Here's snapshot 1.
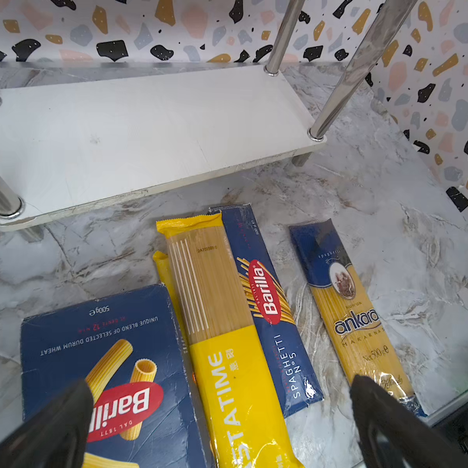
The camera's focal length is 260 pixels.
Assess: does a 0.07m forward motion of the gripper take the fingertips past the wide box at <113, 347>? No
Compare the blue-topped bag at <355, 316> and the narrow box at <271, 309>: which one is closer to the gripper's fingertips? narrow box
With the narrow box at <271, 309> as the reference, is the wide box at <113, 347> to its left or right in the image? left
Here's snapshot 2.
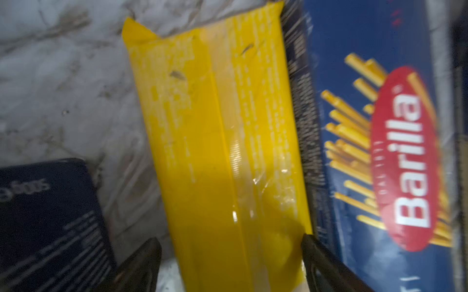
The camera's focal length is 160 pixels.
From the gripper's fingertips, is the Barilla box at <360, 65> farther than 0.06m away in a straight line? Yes
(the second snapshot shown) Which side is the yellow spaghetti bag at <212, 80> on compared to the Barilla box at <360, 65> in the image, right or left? left
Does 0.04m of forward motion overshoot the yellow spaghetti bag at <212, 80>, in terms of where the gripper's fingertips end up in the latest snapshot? Yes
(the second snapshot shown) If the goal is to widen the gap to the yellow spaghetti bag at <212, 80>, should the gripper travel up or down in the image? down
